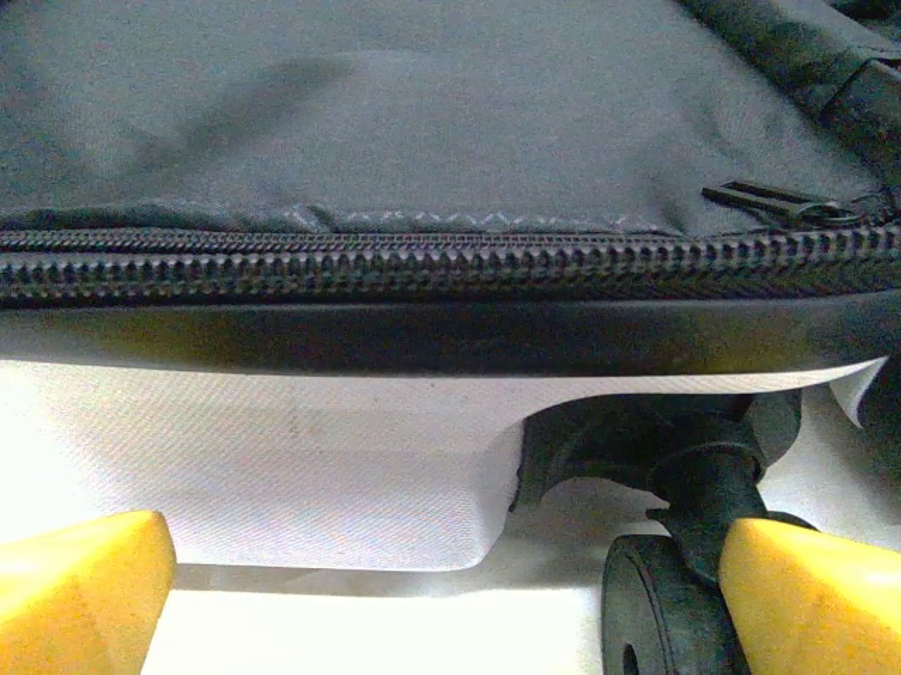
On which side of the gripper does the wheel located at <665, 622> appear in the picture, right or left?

right

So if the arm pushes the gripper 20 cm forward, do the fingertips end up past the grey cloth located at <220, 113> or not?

Yep.

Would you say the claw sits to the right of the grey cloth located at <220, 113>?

Yep.

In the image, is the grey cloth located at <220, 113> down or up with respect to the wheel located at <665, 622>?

up

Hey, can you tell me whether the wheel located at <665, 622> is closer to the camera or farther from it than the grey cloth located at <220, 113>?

closer

